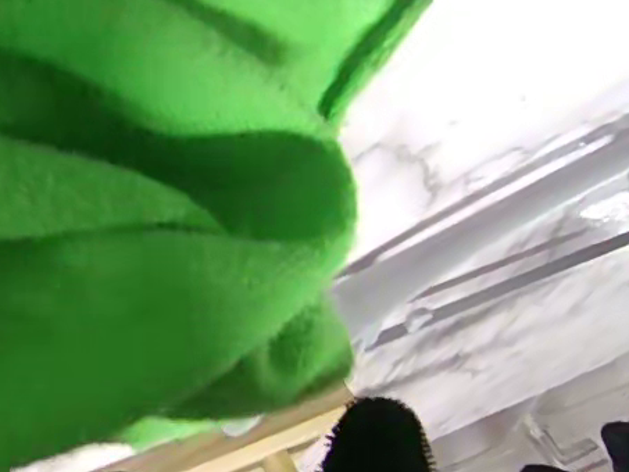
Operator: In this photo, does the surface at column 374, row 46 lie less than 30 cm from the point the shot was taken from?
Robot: Yes
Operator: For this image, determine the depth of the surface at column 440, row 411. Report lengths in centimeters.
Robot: 61.8 cm
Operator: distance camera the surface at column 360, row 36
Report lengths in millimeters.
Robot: 160 mm
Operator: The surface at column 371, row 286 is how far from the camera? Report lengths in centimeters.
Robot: 28.2 cm
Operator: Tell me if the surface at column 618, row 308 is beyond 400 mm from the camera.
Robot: Yes
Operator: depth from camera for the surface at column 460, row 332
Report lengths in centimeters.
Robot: 42.9 cm
